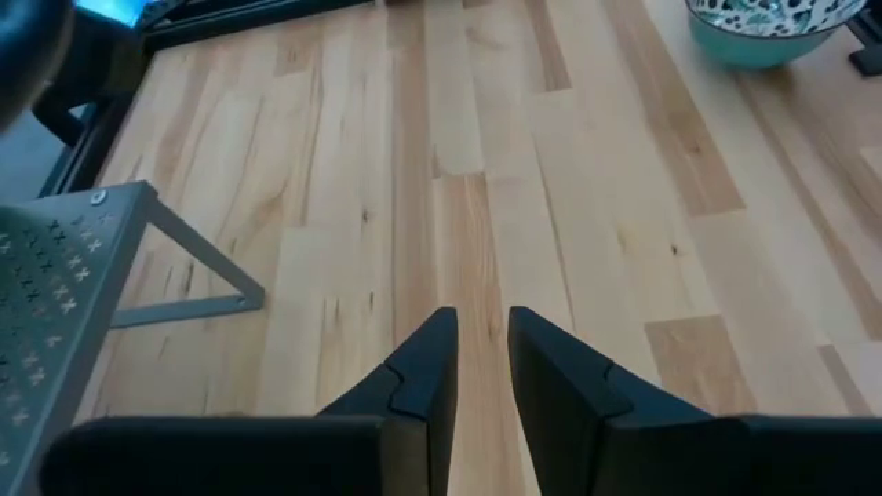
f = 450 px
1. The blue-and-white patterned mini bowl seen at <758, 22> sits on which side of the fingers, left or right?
right
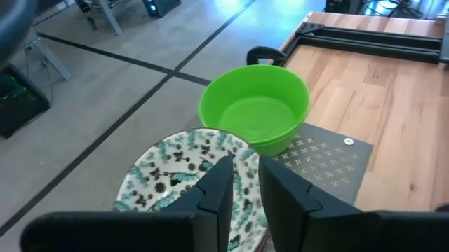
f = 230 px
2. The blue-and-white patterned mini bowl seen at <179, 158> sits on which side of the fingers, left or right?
left
